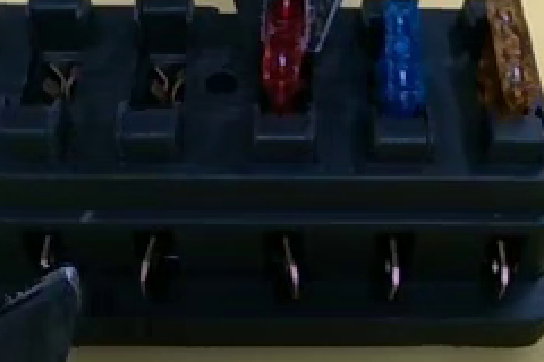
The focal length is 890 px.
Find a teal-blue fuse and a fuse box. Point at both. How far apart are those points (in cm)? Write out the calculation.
Teal-blue fuse: pixel (400, 64), depth ≈ 11.9 cm
Fuse box: pixel (243, 188), depth ≈ 11.3 cm
Difference in the image plane ≈ 2.7 cm
Depth difference = 11.9 − 11.3 = 0.6 cm
Distance = √(difference in the image plane² + depth difference²) = √(2.7² + 0.6²) = 2.8 cm
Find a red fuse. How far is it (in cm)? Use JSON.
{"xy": [284, 35], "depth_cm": 11.7}
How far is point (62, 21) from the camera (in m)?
0.12
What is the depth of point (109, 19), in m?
0.13
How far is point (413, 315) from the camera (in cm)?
12.1
